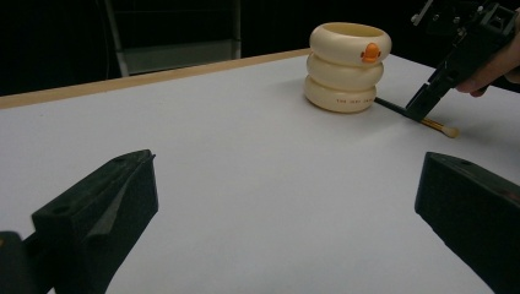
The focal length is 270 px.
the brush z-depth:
34.7 centimeters.
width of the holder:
9.5 centimeters.
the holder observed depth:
32.6 centimeters.
